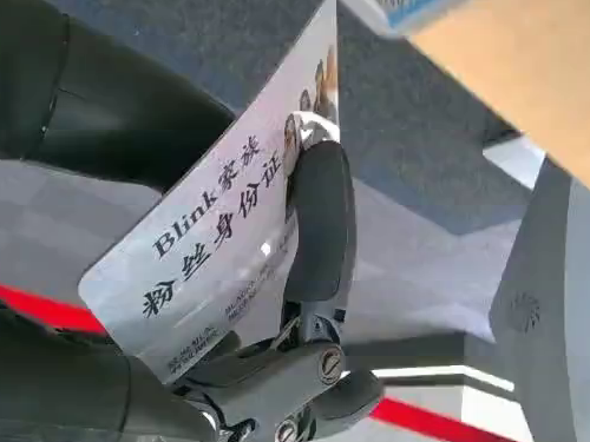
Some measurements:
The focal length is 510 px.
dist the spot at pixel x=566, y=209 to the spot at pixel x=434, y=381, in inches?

87.8 inches

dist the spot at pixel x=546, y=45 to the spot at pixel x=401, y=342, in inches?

134.1 inches

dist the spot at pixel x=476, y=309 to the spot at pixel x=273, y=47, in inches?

77.5 inches

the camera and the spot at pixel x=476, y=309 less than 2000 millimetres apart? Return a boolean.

false

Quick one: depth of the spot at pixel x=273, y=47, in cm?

132.9 centimetres

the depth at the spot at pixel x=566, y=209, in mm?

1212 millimetres

